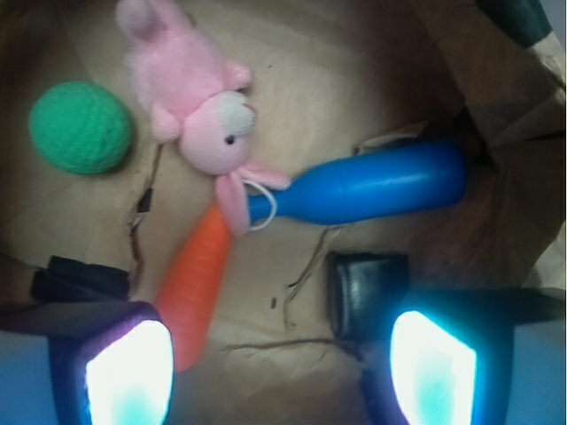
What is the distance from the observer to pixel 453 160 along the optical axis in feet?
0.430

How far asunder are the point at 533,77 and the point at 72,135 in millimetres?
159

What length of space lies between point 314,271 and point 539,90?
0.447 feet

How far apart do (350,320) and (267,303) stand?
0.174 feet

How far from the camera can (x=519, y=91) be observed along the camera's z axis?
0.264 ft

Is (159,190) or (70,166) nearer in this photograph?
(70,166)

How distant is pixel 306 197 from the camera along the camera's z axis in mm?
146

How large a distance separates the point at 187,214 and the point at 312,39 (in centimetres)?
11.5

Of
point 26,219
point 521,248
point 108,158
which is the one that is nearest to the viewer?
point 521,248

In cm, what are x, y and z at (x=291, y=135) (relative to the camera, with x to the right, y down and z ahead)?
(1.2, -4.5, 16.1)

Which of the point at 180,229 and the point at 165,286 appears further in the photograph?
the point at 180,229

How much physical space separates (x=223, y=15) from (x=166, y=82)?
6.0cm

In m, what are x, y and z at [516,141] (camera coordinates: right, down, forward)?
(0.084, -0.026, 0.092)

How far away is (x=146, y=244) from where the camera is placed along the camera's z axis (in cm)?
16.5

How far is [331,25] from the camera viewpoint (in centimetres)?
14.6

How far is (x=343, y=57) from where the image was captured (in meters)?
0.153

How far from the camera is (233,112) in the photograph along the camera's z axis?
0.118m

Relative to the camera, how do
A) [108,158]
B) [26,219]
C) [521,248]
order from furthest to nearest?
1. [26,219]
2. [108,158]
3. [521,248]

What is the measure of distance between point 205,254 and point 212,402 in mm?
95

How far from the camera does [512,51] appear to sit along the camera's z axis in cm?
7.6

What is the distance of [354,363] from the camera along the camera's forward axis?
175 mm

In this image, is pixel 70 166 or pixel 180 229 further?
pixel 180 229

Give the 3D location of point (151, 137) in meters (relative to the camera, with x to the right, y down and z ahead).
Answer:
(-0.061, -0.040, 0.147)
